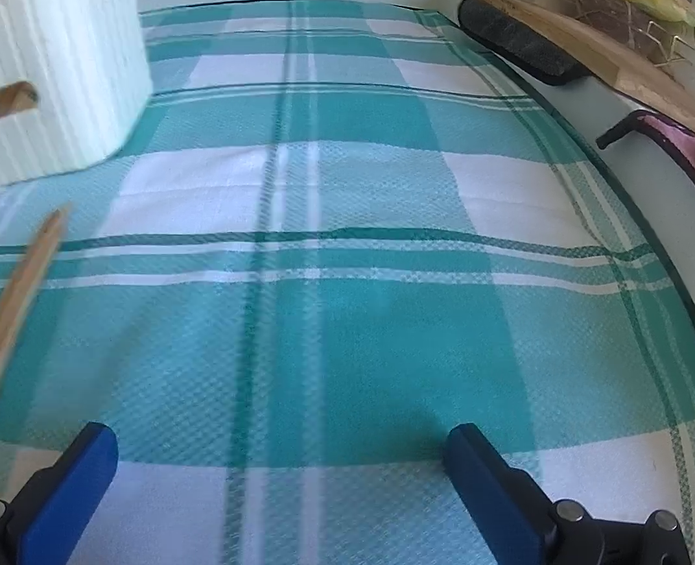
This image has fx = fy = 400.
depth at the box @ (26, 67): 13.1 centimeters
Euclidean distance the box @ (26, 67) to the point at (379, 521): 25.0 centimeters
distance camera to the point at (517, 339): 14.4 centimeters
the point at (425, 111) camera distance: 25.7 centimeters
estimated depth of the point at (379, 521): 9.9 centimeters
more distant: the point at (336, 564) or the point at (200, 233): The point at (200, 233)
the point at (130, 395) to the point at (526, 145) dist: 26.6 centimeters
